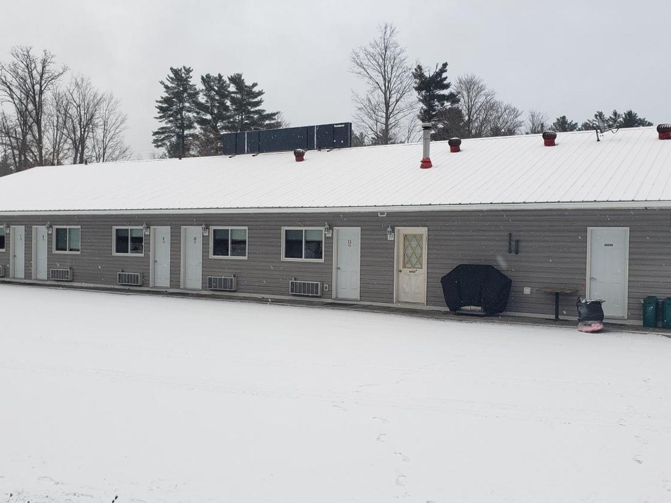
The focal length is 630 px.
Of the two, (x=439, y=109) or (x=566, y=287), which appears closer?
(x=566, y=287)

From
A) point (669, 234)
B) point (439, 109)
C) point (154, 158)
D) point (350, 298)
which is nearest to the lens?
point (669, 234)

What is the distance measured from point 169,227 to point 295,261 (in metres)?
4.56

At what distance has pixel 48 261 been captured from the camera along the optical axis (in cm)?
2143

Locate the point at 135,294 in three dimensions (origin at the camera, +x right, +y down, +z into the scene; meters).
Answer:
(-5.84, 1.25, 18.32)

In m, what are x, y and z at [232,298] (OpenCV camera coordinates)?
(-2.84, 1.31, 17.31)

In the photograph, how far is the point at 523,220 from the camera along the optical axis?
13.7 meters

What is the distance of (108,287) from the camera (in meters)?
19.9

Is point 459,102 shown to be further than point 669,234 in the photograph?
Yes

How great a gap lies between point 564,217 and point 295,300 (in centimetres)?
701

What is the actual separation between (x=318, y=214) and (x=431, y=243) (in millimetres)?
3161

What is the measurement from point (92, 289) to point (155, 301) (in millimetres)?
4227

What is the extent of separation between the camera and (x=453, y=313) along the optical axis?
14.3 m

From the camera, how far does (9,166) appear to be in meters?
57.1

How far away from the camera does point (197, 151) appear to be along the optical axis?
45541mm

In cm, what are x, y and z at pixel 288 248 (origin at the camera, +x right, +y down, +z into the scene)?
(-128, -8, 1700)

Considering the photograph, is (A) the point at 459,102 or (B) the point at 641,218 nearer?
(B) the point at 641,218

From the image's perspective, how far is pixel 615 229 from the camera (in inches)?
507

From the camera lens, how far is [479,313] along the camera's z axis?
14054 mm

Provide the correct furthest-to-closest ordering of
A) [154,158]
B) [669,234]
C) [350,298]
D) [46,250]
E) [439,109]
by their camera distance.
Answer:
1. [154,158]
2. [439,109]
3. [46,250]
4. [350,298]
5. [669,234]

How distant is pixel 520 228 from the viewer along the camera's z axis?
13.8 m

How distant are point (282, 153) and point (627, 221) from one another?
41.9 ft

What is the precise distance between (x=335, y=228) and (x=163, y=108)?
121 feet
